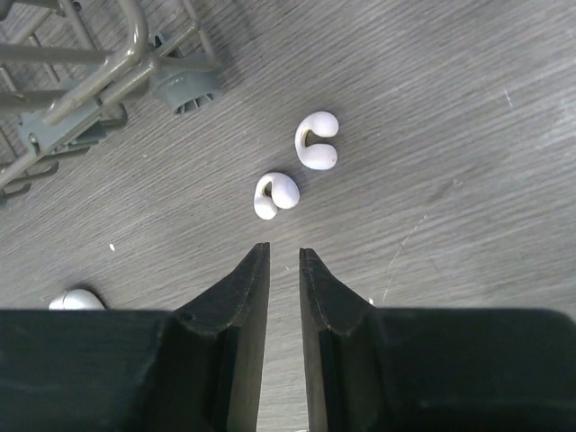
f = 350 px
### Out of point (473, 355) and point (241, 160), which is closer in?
Point (473, 355).

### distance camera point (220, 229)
Around 21.9cm.

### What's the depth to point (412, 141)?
Around 16.7cm.

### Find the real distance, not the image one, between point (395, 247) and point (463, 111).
Around 7.5cm.

